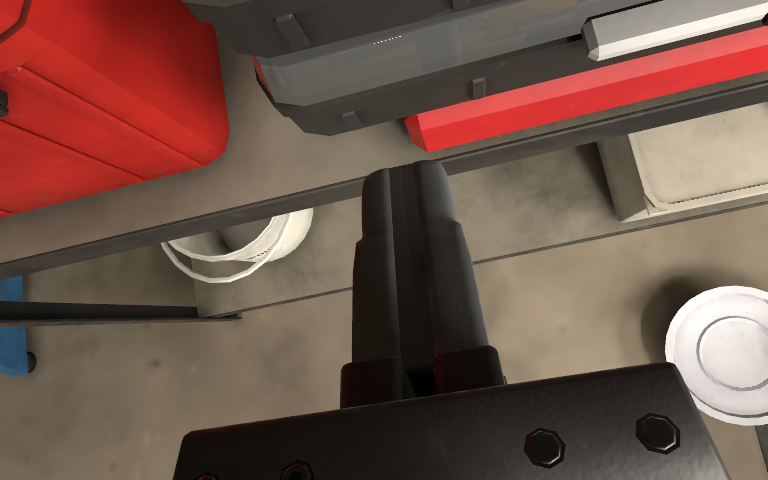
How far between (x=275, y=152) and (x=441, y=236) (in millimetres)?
265

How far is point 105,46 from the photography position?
23.8cm

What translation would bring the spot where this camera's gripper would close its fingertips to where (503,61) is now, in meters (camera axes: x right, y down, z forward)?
(0.047, -0.067, 0.101)

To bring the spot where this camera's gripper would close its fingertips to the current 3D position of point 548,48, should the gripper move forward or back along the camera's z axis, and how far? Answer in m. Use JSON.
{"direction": "forward", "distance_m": 0.097}

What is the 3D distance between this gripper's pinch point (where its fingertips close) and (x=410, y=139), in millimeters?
209

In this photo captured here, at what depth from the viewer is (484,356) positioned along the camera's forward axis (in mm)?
82

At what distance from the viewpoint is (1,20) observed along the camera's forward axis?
0.192 m

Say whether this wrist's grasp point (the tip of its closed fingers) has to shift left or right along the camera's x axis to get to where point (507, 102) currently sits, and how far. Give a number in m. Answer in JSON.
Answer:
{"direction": "right", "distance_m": 0.059}

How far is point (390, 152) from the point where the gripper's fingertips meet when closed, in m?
0.208

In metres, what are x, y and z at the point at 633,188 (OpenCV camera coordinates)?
(0.387, -0.080, 0.800)

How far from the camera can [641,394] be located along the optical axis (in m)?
0.063

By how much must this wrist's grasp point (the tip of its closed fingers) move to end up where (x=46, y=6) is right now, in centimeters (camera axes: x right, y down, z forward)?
(-13.9, -7.9, 7.4)

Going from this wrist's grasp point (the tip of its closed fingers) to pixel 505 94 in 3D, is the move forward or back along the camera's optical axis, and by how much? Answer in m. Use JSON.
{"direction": "forward", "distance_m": 0.141}

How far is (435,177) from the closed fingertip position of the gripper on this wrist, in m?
0.014

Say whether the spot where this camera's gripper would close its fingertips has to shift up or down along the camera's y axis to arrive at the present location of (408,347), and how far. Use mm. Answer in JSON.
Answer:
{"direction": "down", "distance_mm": 31}

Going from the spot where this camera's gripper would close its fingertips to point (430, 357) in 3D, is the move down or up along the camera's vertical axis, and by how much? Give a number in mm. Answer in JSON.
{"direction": "down", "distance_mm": 32}

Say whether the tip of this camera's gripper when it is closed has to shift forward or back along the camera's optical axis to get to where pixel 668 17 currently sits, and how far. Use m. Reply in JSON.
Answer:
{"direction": "forward", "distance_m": 0.076}

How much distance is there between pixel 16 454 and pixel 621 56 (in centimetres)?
155.9

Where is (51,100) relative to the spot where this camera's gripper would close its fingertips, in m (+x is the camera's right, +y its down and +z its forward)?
(-0.161, -0.053, 0.111)

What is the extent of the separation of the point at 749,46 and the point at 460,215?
2.458ft
